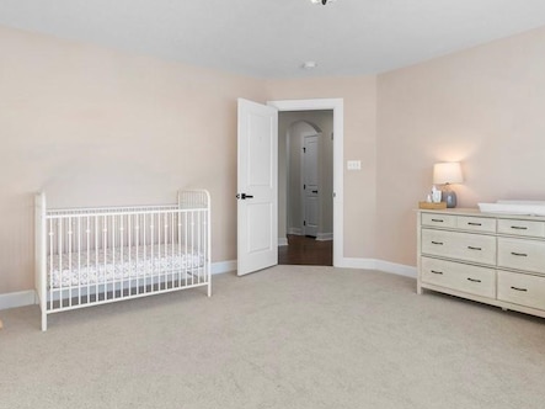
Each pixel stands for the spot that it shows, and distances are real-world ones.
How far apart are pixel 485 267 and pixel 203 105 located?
300cm

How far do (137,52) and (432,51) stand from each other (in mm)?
2774

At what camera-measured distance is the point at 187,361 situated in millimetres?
2134

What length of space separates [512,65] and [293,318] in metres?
2.73

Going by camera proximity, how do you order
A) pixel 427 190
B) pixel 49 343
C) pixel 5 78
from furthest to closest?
pixel 427 190 → pixel 5 78 → pixel 49 343

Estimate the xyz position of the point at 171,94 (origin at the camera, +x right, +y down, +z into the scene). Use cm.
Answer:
(-103, -112, 370)

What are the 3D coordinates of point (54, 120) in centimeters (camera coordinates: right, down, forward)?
(-183, -71, 303)

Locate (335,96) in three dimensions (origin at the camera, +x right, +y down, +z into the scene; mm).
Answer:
(723, -1261, 4341)

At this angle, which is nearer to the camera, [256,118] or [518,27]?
[518,27]

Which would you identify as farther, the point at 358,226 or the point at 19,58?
the point at 358,226

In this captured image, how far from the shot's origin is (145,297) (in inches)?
129

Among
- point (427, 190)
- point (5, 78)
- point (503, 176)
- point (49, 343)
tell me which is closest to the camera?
point (49, 343)

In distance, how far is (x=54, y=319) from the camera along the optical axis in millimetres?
2721

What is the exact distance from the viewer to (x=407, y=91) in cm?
399

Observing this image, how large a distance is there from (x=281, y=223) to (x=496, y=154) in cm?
323

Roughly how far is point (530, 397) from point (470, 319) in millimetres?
1022

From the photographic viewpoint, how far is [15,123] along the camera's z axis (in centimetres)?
285

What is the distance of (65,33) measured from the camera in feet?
9.63

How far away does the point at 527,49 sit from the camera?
10.0 feet

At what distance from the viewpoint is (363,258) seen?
441cm

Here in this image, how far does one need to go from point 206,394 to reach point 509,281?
2.35m

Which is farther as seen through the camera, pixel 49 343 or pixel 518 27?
pixel 518 27

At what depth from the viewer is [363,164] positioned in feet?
14.3
